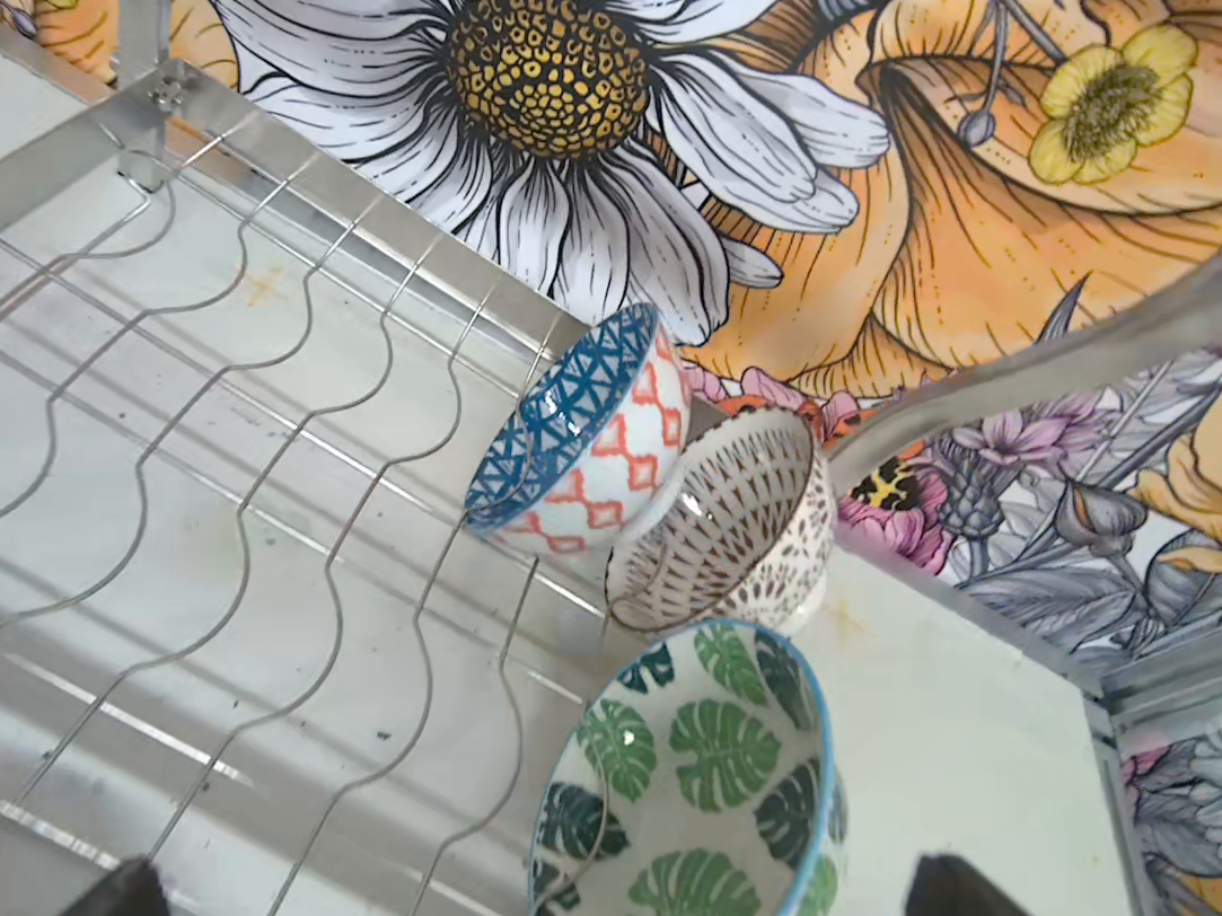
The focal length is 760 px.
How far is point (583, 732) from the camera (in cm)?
29.7
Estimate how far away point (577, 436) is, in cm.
36.7
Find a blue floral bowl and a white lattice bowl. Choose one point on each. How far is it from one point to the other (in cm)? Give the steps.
Blue floral bowl: pixel (586, 449), depth ≈ 26.8 cm
White lattice bowl: pixel (766, 566), depth ≈ 27.7 cm
Gap across the image ≈ 7.8 cm
Depth gap = 27.7 - 26.8 = 0.9 cm
Total distance = sqrt(gap across the image^2 + depth gap^2) = sqrt(7.8^2 + 0.9^2) = 7.9 cm
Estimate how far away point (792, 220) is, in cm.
40.2
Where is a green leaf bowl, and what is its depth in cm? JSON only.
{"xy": [691, 820], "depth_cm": 28.6}
